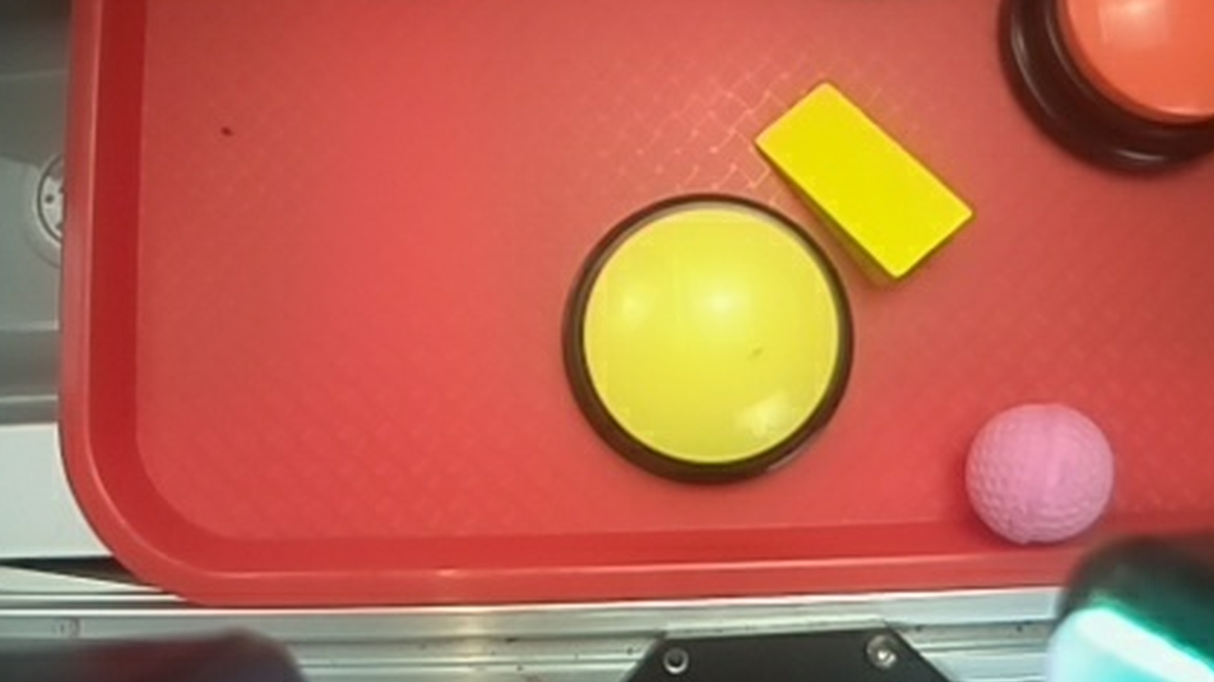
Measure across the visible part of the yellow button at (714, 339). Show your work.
Real span ~ 8.2 cm
Endpoints: (565, 339), (848, 339)
Span in pixels = 848 - 565 = 283 px
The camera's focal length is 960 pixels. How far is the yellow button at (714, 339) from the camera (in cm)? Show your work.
Distance from the camera = focal length * real span / span in pixels = 960 * 8.2 / 283 = 27.8 cm
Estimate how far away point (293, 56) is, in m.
0.303
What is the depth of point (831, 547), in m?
0.288
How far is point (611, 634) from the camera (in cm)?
28.9
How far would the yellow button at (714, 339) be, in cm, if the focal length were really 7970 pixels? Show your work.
Distance from the camera = focal length * real span / span in pixels = 7970 * 8.2 / 283 = 230.9 cm
